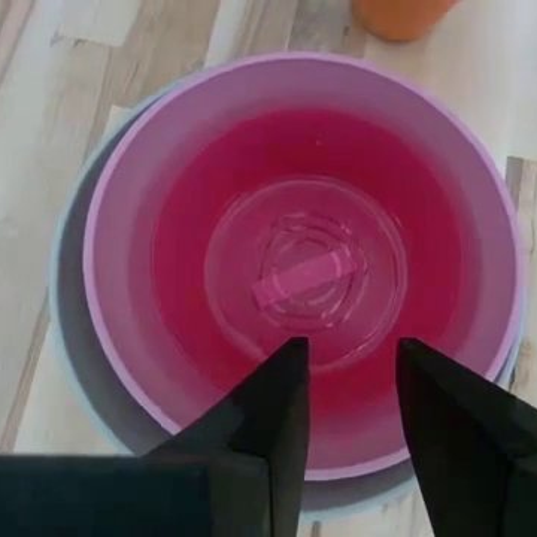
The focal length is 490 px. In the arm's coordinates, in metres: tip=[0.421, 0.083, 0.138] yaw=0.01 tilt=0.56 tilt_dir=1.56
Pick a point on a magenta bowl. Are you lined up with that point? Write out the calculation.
Magenta bowl: at (305, 269)
Spot straight below the gripper: (327, 362)
Error right in the image: about -0.011 m
Error up in the image: about 0.043 m
Image right, in the arm's axes = (cos(yaw), sin(yaw)) = (cos(0.01), sin(0.01)) = (1.000, 0.010)
Image up, in the arm's axes = (-sin(yaw), cos(yaw)) = (-0.010, 1.000)
Move = error right * image right + error up * image up = -0.011 * (1.000, 0.010) + 0.043 * (-0.010, 1.000) = (-0.011, 0.043) m
Goal = tip + move = (0.421, 0.083) + (-0.011, 0.043) = (0.410, 0.126) m
Distance to move = sqrt((-0.011)^2 + 0.043^2) = 0.044 m
Lined up (within 0.02 m)? 0.044 >= 0.02, so no
